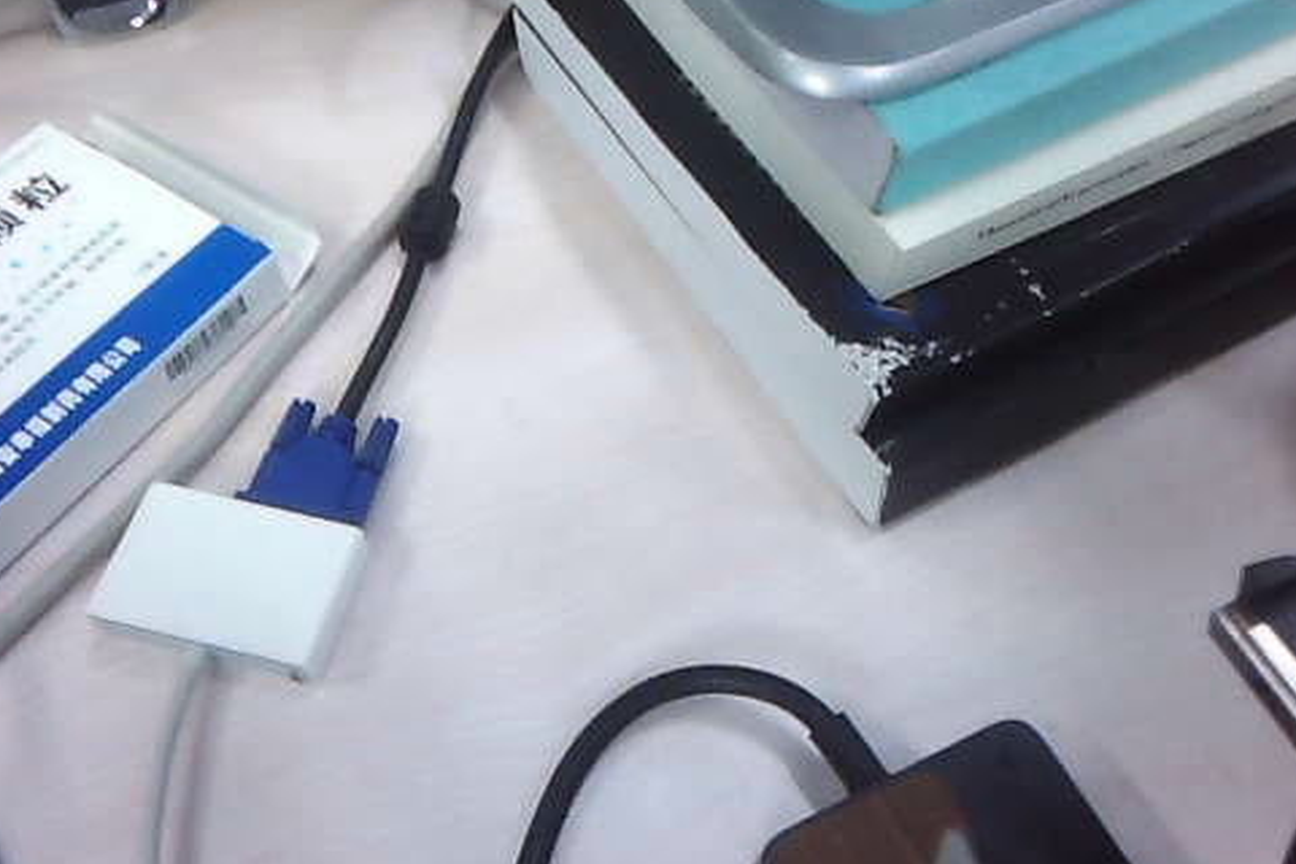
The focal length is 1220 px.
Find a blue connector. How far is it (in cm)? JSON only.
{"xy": [311, 473], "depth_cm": 33.3}
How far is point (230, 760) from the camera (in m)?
0.30
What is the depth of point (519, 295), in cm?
38.8
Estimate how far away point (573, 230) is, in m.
0.41
